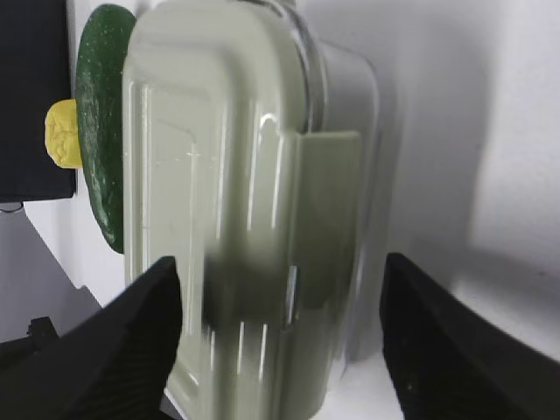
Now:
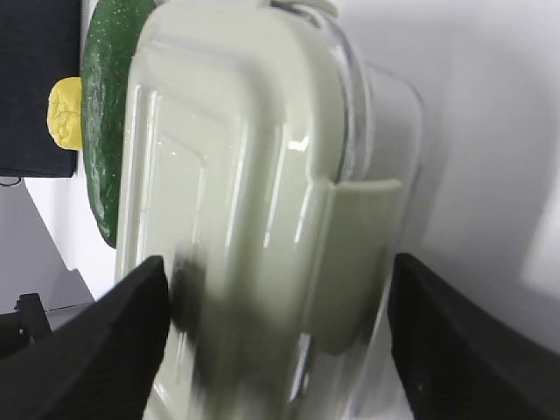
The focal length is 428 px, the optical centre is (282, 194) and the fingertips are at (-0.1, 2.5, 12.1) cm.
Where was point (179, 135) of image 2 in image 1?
[172, 116]
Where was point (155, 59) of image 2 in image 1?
[144, 58]
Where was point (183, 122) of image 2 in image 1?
[174, 104]
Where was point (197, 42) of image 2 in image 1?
[180, 35]
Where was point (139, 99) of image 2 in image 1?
[133, 94]
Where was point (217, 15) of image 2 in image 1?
[195, 11]
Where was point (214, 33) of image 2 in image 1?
[194, 26]
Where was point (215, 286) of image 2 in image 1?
[212, 247]
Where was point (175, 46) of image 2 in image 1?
[162, 42]
